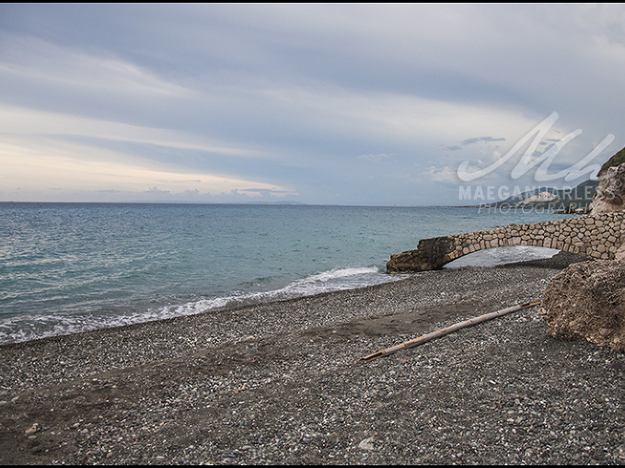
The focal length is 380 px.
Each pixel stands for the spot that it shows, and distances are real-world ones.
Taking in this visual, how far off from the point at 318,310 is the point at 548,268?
12473 mm

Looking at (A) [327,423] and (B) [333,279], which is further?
(B) [333,279]

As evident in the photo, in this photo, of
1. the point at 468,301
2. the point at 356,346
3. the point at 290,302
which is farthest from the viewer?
the point at 290,302

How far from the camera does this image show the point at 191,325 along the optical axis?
10898 mm

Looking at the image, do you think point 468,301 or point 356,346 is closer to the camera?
point 356,346

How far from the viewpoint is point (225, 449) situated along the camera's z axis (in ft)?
15.2

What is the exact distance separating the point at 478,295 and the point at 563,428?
27.0ft

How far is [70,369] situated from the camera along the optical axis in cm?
810

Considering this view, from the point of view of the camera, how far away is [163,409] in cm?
577

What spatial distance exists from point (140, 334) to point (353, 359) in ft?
19.9

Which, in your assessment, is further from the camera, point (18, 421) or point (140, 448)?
point (18, 421)

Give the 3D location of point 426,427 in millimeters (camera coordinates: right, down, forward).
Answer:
(1424, 2408, 4739)

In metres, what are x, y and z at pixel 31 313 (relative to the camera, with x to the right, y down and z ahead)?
(-8.77, 2.48, 12.34)

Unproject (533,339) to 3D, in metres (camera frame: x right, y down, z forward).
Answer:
(3.97, 1.91, 6.78)

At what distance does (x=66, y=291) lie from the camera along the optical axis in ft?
49.2

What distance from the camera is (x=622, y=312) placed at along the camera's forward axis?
5465 mm

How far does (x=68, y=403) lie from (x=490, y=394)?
6.40 metres

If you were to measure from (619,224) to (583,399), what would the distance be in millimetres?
14034

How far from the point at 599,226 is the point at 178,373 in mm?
16860

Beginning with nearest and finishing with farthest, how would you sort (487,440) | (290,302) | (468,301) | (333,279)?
(487,440)
(468,301)
(290,302)
(333,279)

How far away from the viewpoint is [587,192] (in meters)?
62.6

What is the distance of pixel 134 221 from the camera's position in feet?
214

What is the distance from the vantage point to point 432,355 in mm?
6884
